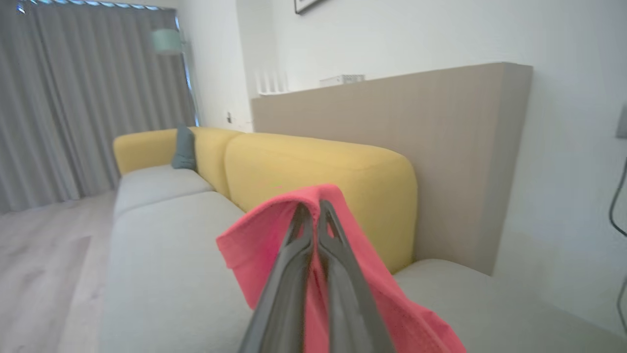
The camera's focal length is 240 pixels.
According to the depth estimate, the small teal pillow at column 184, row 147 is 6.9 feet from the camera.
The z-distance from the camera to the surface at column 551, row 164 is 2.3 feet.
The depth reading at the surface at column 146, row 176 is 6.4 feet.
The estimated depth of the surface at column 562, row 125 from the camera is 2.1 feet.
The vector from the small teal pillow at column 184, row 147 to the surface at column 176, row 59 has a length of 5.8 feet.
